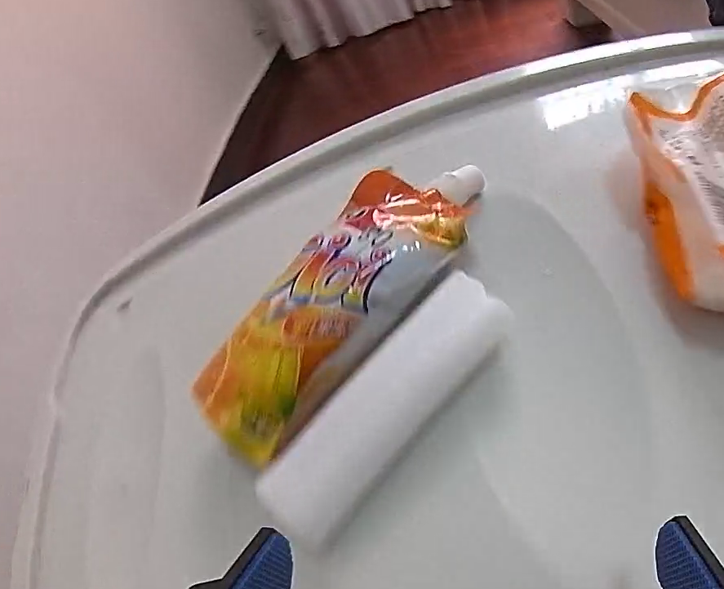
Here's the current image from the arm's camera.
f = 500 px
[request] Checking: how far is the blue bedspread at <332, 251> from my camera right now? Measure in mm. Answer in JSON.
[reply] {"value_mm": null}
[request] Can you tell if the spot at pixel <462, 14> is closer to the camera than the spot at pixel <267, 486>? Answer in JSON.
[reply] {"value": false}
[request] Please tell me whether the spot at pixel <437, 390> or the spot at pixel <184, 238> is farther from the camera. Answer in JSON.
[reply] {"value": "spot at pixel <184, 238>"}
